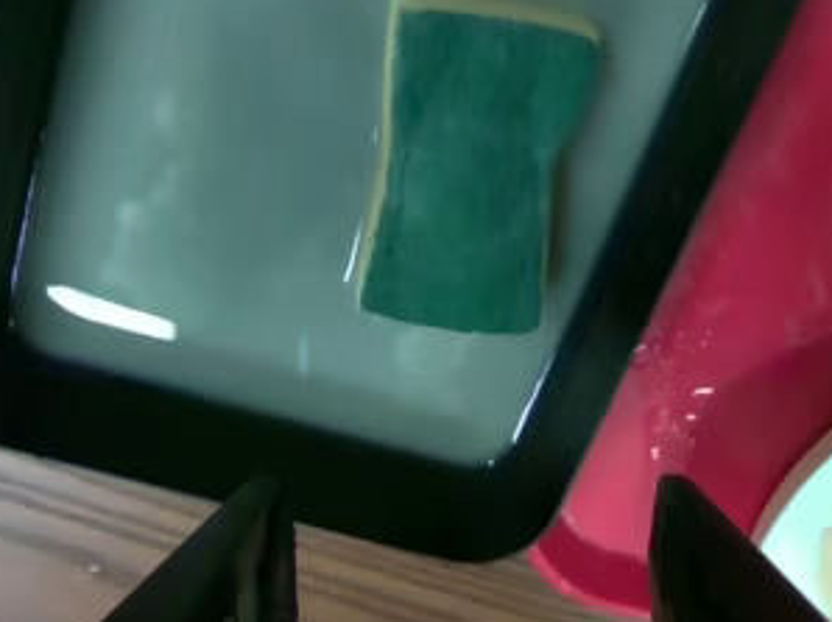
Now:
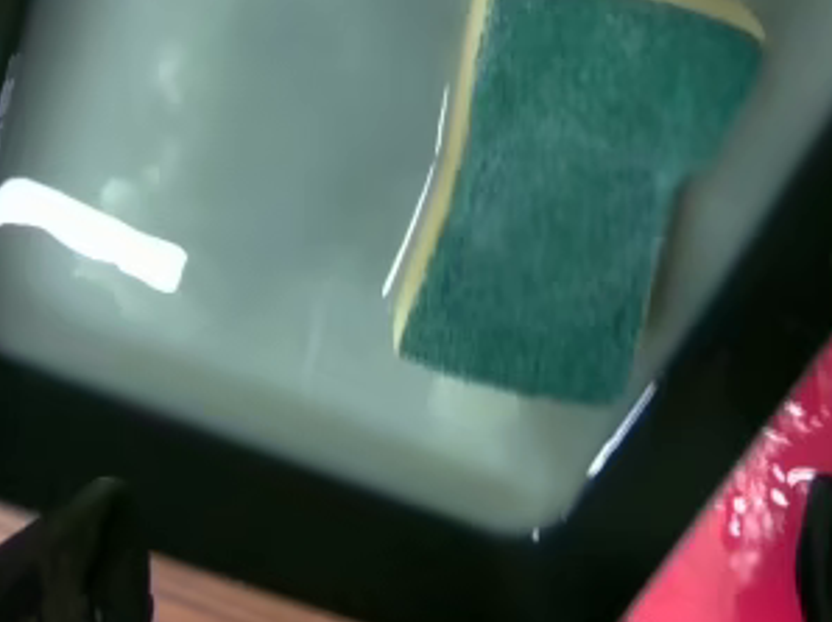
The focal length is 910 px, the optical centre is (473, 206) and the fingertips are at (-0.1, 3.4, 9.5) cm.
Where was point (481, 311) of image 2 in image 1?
[418, 269]
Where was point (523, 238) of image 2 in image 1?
[442, 208]
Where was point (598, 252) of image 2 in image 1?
[499, 213]
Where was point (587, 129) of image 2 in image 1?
[477, 120]
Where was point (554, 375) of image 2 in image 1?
[478, 313]
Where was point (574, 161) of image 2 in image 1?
[471, 145]
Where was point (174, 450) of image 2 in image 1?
[192, 421]
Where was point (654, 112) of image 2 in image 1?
[524, 103]
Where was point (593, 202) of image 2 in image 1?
[489, 175]
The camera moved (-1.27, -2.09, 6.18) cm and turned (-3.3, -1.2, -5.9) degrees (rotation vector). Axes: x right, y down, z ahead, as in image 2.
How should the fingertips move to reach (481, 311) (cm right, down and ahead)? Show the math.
Same point in image 1: (418, 269)
Lens distortion: small
Without the rotation = (418, 269) rotated by (3.3, 1.2, 5.9) degrees = (434, 212)
Shift in y = 212 - 311 = -99 px
Pixels from centre = 212 - 206 = 6 px
Depth = (focal length * move down - pixels from centre * move ahead) / shift = (910 * (-2.09) - 6 * 6.18) / (-99) = (-1901.9 - 37.08) / (-99) = -1938.98 / (-99) = 19.6 cm
Right of the camera = (x - centre x) * depth / focal length = (481 - 473) * 19.6 / 910 = 0.2 cm
Down from the camera = (y - centre y) * depth / focal length = (311 - 206) * 19.6 / 910 = 2.3 cm
Offset = (right, down, depth) - fingertips = (0.2, 2.3, 19.6) - (-0.1, 3.4, 9.5) = (0.3, -1.1, 10.1) cm
Between the fingers? no
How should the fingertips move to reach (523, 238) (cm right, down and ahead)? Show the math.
Same point in image 1: (442, 208)
Lens distortion: small
Without the rotation = (442, 208) rotated by (3.3, 1.2, 5.9) degrees = (464, 153)
Shift in y = 153 - 238 = -85 px
Pixels from centre = 153 - 206 = -53 px
Depth = (focal length * move down - pixels from centre * move ahead) / shift = (910 * (-2.09) - (-53) * 6.18) / (-85) = (-1901.9 - (-327.54)) / (-85) = -1574.36 / (-85) = 18.5 cm
Right of the camera = (x - centre x) * depth / focal length = (523 - 473) * 18.5 / 910 = 1.0 cm
Down from the camera = (y - centre y) * depth / focal length = (238 - 206) * 18.5 / 910 = 0.7 cm
Offset = (right, down, depth) - fingertips = (1.0, 0.7, 18.5) - (-0.1, 3.4, 9.5) = (1.1, -2.7, 9.0) cm
Between the fingers? no
